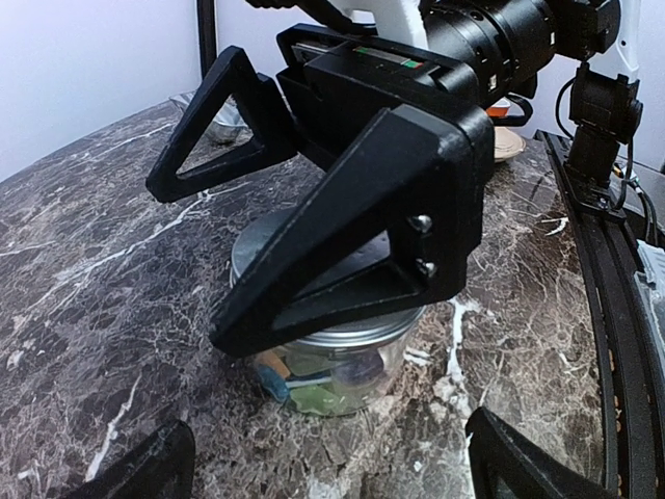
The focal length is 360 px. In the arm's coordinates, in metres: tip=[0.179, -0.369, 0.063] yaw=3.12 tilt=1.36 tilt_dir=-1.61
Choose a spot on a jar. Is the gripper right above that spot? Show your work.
Jar: pixel (334, 371)
Where the gripper would land: (327, 490)
Gap right in the picture ≈ 0.001 m
Gap up in the picture ≈ 0.035 m
Picture right, in the arm's axes = (cos(yaw), sin(yaw)) = (cos(3.12), sin(3.12)) = (-1.000, 0.022)
Picture up, in the arm's axes = (-sin(yaw), cos(yaw)) = (-0.022, -1.000)
Move = gap right × picture right + gap up × picture up = 0.001 × (-1.000, 0.022) + 0.035 × (-0.022, -1.000) = (-0.002, -0.035) m
Target = tip + move = (0.179, -0.369) + (-0.002, -0.035) = (0.177, -0.404) m
Distance to move = √((-0.002)² + (-0.035)²) = 0.035 m
Lined up (within 0.02 m)? 0.035 ≥ 0.02, so no
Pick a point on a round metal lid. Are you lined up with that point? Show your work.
Round metal lid: pixel (381, 330)
Where the gripper would land: (327, 490)
Gap right in the picture ≈ 0.017 m
Gap up in the picture ≈ 0.038 m
Picture right, in the arm's axes = (cos(yaw), sin(yaw)) = (cos(3.12), sin(3.12)) = (-1.000, 0.022)
Picture up, in the arm's axes = (-sin(yaw), cos(yaw)) = (-0.022, -1.000)
Move = gap right × picture right + gap up × picture up = 0.017 × (-1.000, 0.022) + 0.038 × (-0.022, -1.000) = (-0.018, -0.038) m
Target = tip + move = (0.179, -0.369) + (-0.018, -0.038) = (0.161, -0.407) m
Distance to move = √((-0.018)² + (-0.038)²) = 0.042 m
Lined up (within 0.02 m)? 0.042 ≥ 0.02, so no
